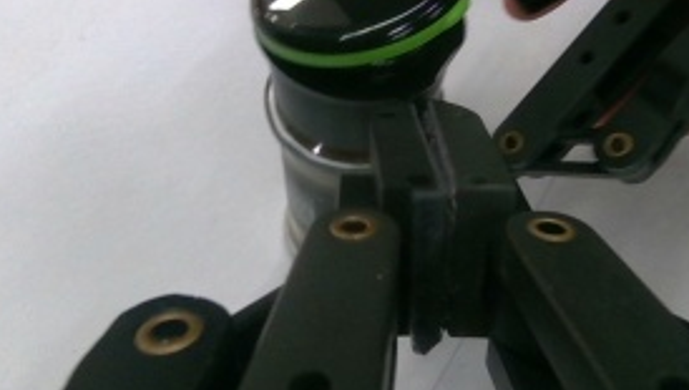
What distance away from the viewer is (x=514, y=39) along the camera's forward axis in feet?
0.80

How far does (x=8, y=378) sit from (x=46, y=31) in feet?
0.46

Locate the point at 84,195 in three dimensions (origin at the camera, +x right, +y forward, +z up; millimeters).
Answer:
(-93, 202, 0)

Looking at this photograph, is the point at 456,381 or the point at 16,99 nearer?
the point at 456,381

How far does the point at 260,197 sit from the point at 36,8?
0.13 meters

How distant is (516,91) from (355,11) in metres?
0.15

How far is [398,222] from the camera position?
0.08 metres

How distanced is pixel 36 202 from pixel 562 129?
17.8 cm

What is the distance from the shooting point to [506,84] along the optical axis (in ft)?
0.76

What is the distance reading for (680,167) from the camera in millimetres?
214

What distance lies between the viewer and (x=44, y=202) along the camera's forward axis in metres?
0.20

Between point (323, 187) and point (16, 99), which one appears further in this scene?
point (16, 99)

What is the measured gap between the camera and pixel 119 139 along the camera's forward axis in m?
0.21

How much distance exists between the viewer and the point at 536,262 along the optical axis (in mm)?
71

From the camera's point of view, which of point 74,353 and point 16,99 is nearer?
point 74,353

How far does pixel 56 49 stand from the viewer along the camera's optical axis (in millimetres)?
232

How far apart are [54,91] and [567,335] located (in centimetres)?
22.1

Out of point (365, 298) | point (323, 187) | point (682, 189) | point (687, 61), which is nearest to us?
point (365, 298)

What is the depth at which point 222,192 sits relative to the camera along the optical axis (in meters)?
0.20

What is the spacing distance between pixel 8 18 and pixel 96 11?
35 millimetres

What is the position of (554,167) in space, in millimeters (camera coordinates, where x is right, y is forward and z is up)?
(47, 120, 6)

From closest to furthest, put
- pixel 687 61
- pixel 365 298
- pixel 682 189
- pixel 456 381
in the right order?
pixel 365 298 → pixel 687 61 → pixel 456 381 → pixel 682 189

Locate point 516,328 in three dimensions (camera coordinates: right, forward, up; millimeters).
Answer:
(26, 81, -20)
